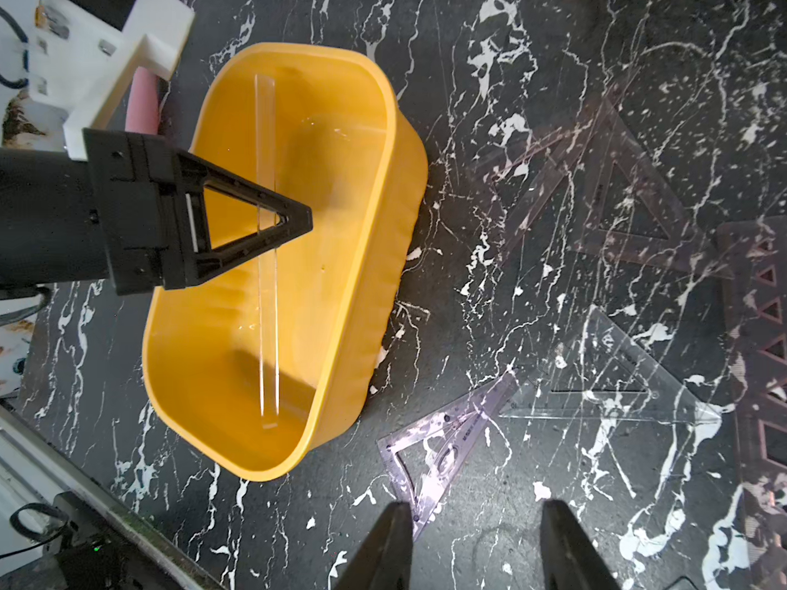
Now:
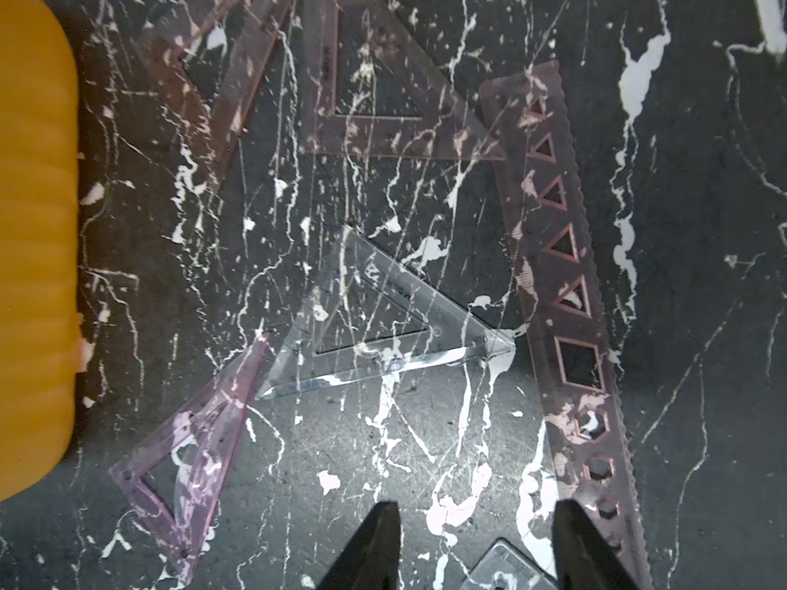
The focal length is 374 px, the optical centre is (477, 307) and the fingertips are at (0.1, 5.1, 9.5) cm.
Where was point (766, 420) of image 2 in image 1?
out of view
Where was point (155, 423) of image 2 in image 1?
[417, 416]
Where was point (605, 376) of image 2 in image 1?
out of view
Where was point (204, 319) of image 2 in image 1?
[470, 350]
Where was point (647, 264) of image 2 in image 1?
out of view
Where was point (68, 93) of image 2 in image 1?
[421, 192]
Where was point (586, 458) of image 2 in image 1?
[777, 527]
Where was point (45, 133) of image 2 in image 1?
[408, 215]
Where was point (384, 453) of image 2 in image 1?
[592, 480]
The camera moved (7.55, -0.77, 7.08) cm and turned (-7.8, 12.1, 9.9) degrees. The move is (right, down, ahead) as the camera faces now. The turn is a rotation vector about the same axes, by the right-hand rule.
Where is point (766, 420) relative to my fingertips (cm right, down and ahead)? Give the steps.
Match in image 1: out of view, so can't triangulate
Depth by eye ~ 14.6 cm
Right of the camera ~ 11.3 cm
Down from the camera ~ 4.1 cm
From the fingertips = (right, down, depth) - fingertips = (11.3, 4.1, 14.6) - (0.1, 5.1, 9.5) = (11.2, -1.0, 5.1) cm
Would closing now pinch that exact spot? no
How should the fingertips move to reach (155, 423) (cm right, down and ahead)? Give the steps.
Match in image 1: (417, 416)
Lens distortion: small
Without the rotation = (417, 416) rotated by (7.8, -12.1, -9.9) degrees = (352, 382)
Shift in x = 352 - 155 = 197 px
Pixels from centre = 352 - 477 = -125 px
Depth = (focal length * move right - pixels from centre * move ahead) / shift = (374 * 7.55 - (-125) * 7.08) / 197 = (2823.7 - (-885)) / 197 = 3708.7 / 197 = 18.8 cm
Right of the camera ~ -16.3 cm
Down from the camera ~ 5.5 cm
From the fingertips = (right, down, depth) - fingertips = (-16.3, 5.5, 18.8) - (0.1, 5.1, 9.5) = (-16.4, 0.4, 9.3) cm
Would closing now pinch that exact spot? no
